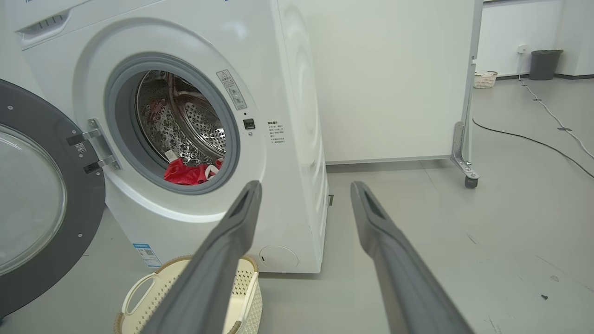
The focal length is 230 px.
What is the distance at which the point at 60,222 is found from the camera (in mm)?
449

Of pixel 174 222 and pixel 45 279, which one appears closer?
pixel 45 279

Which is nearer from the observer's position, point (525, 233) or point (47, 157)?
point (47, 157)

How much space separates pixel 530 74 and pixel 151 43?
121.30 inches

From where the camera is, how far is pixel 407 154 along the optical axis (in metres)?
1.025

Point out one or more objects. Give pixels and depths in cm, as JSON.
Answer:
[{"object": "grey bin", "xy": [543, 64], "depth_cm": 201.1}]

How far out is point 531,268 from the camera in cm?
56.5

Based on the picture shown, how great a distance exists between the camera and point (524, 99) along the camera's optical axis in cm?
173.1

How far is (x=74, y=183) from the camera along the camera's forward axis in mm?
474

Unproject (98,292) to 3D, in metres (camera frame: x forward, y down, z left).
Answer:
(0.722, 0.362, 0.649)

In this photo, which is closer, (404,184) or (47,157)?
(47,157)

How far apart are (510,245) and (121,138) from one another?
1.067m

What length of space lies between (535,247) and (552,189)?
14.48 inches

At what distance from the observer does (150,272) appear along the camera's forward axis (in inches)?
30.37

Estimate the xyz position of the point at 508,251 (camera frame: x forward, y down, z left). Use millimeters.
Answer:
(621, 194, -592)

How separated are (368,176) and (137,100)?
93.5 centimetres

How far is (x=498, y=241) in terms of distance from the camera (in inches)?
25.89

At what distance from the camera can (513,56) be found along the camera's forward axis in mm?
2130
